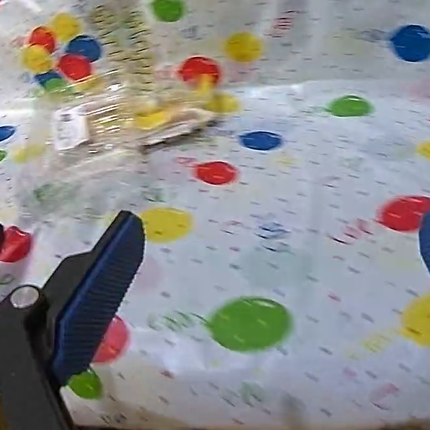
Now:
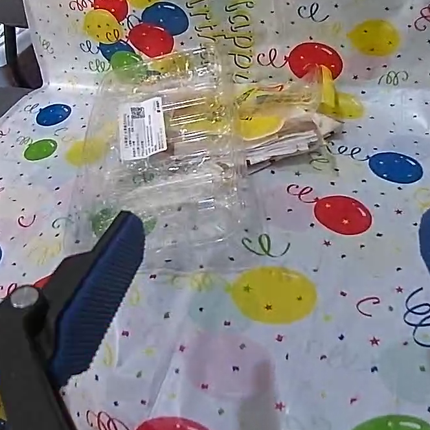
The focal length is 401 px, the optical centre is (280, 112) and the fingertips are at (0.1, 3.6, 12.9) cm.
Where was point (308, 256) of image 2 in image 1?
[189, 199]
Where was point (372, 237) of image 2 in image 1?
[237, 185]
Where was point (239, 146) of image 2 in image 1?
[140, 134]
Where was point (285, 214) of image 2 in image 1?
[173, 175]
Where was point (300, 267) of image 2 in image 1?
[183, 206]
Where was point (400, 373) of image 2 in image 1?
[256, 269]
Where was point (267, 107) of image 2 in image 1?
[163, 107]
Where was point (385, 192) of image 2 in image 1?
[251, 157]
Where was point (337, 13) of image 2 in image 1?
[211, 32]
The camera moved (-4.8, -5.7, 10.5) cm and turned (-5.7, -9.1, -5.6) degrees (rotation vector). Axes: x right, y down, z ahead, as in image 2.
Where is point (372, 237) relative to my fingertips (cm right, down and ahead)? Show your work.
Match in image 1: (237, 185)
Lens distortion: too large to triangulate
Depth ≈ 25.7 cm
Right of the camera ≈ 6.3 cm
Down from the camera ≈ 8.5 cm
Offset = (right, down, depth) - fingertips = (6.3, 8.5, 25.7) - (0.1, 3.6, 12.9) = (6.2, 4.9, 12.8) cm
Between the fingers? no
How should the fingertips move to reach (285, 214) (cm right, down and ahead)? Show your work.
Match in image 1: (173, 175)
Lens distortion: small
Corrected for the turn = (173, 175) rotated by (5.7, 9.1, 5.6) degrees = (236, 126)
Parallax in y = 126 - 214 = -88 px
Pixels from centre = 126 - 112 = 14 px
Depth = (focal length * move down - pixels from centre * move ahead) / parallax = (401 * (-5.7) - 14 * 10.5) / (-88) = (-2285.7 - 147) / (-88) = -2432.7 / (-88) = 27.6 cm
Right of the camera ≈ 0.3 cm
Down from the camera ≈ 7.2 cm
Offset = (right, down, depth) - fingertips = (0.3, 7.2, 27.6) - (0.1, 3.6, 12.9) = (0.2, 3.6, 14.7) cm
Between the fingers? no
